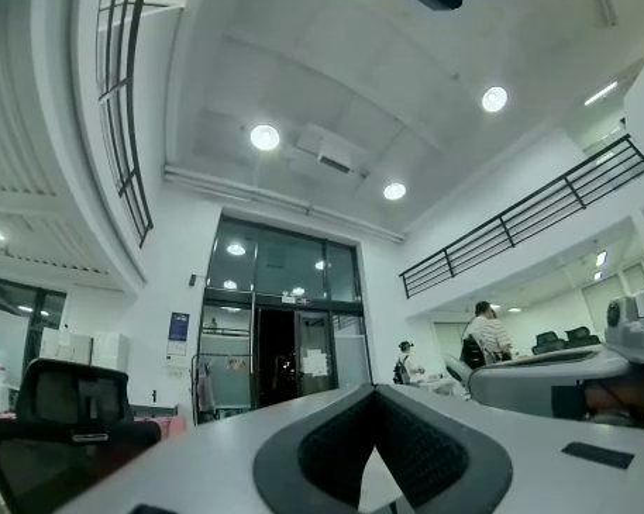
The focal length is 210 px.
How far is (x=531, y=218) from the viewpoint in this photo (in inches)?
122.32

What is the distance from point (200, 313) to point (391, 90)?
587.2 centimetres

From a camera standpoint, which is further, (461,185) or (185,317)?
(461,185)

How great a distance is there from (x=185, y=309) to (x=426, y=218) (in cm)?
652.9

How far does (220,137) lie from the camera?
4854mm

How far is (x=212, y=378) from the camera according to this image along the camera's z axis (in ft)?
11.149

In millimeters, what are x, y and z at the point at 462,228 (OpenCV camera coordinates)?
(3553, -818, 4712)

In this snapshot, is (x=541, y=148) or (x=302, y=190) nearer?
(x=541, y=148)

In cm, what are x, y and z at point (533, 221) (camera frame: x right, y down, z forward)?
(425.8, -89.1, 307.1)

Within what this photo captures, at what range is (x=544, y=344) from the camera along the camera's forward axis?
1.875 m

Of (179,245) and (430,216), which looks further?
(430,216)

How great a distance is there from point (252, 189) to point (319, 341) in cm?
375.9

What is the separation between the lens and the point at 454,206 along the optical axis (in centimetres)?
520.5

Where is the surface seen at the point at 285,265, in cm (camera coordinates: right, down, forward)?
(-89.8, 19.9, 532.4)

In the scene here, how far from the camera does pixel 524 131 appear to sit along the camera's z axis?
3.547 m

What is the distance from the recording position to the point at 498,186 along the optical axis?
403.6 cm

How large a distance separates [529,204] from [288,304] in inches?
228.43

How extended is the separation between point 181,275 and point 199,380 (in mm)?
1910

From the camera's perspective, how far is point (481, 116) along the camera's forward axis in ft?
12.788

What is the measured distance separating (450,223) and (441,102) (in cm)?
310.8

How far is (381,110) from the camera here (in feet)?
14.357
